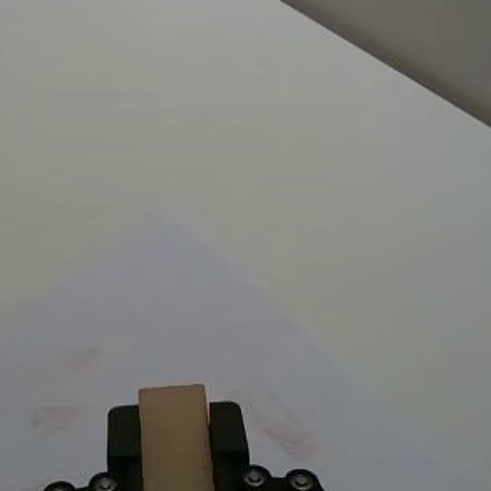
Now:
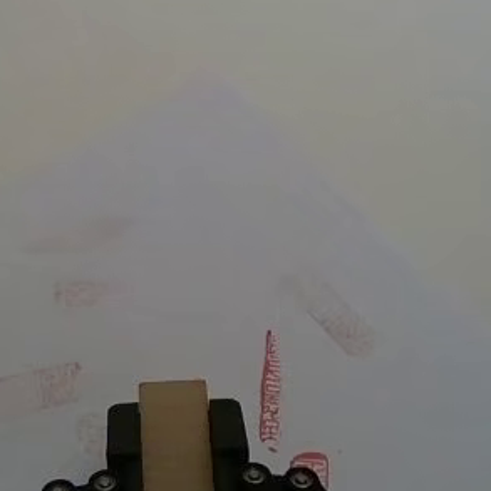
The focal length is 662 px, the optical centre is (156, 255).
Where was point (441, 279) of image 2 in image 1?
[372, 384]
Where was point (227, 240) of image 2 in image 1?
[183, 362]
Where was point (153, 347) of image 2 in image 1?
hidden
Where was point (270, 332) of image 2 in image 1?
hidden
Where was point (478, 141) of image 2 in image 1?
[397, 258]
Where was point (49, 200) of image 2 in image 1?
[26, 334]
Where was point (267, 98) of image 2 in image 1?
[213, 230]
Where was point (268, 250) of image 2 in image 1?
[220, 368]
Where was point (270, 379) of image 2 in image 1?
hidden
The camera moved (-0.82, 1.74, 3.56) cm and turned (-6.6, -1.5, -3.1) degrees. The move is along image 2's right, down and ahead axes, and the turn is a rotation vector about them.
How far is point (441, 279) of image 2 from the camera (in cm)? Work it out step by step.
Same point in image 1: (372, 384)
Lens distortion: small
Corrected for the turn = (372, 384) rotated by (6.6, 1.5, 3.1) degrees = (382, 319)
Disparity in x = 382 − 441 = -59 px
Pixels from centre = 382 − 156 = 226 px
Depth = (focal length × move right − pixels from centre × move ahead) / disparity = (662 × (-0.82) − 226 × 3.56) / (-59) = (-542.84 − 804.56) / (-59) = -1347.4 / (-59) = 22.8 cm
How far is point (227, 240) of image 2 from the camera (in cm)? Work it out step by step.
Same point in image 1: (183, 362)
Lens distortion: small
Corrected for the turn = (183, 362) rotated by (6.6, 1.5, 3.1) degrees = (196, 287)
Disparity in y = 287 − 240 = 47 px
Pixels from centre = 287 − 255 = 32 px
Depth = (focal length × move down − pixels from centre × move ahead) / disparity = (662 × 1.74 − 32 × 3.56) / 47 = (1151.88 − 113.92) / 47 = 1037.96 / 47 = 22.1 cm
